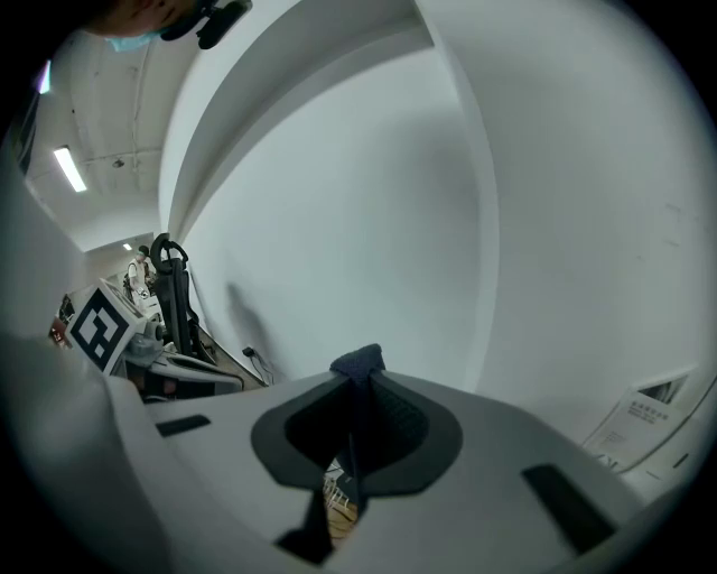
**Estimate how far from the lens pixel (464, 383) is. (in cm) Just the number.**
33.9

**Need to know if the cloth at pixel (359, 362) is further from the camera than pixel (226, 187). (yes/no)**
no

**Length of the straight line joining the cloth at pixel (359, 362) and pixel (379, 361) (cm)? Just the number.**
1.4

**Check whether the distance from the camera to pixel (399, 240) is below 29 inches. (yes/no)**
yes

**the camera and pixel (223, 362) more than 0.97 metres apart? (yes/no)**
yes

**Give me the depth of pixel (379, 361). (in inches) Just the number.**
4.3

